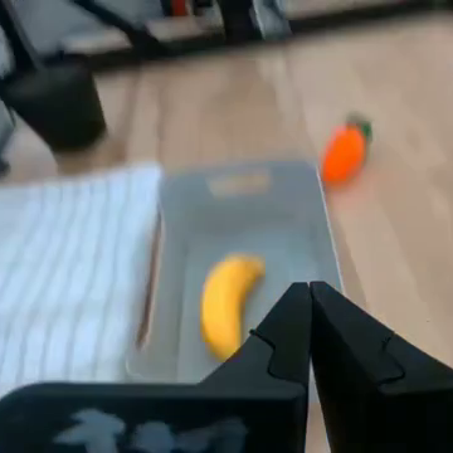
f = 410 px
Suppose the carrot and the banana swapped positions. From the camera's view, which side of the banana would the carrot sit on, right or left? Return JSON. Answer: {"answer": "left"}
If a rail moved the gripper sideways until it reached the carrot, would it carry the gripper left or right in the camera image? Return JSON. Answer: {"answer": "right"}
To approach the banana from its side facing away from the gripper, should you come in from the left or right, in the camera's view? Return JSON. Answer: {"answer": "left"}
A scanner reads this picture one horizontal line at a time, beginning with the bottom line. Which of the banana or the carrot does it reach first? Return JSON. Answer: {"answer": "the banana"}
